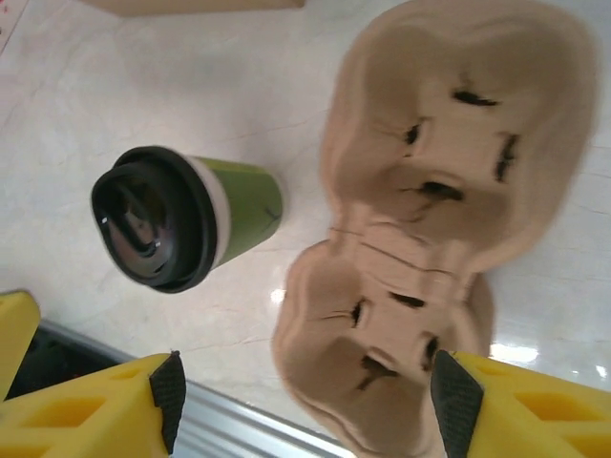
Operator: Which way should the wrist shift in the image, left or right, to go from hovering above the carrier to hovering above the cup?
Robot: left
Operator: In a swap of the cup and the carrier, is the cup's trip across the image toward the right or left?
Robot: right
